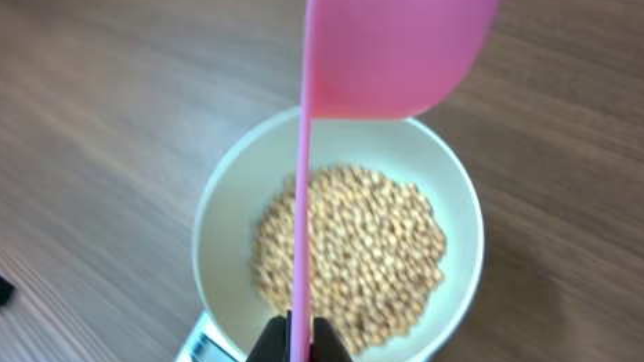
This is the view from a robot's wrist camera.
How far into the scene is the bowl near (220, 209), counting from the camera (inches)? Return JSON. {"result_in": 11.5}
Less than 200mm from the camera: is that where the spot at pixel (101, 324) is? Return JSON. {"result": false}
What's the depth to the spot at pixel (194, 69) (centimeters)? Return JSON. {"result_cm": 46.6}
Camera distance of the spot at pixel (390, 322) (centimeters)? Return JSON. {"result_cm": 28.2}
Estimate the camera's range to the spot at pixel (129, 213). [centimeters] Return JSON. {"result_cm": 41.6}
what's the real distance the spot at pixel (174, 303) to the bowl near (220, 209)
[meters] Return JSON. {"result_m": 0.129}
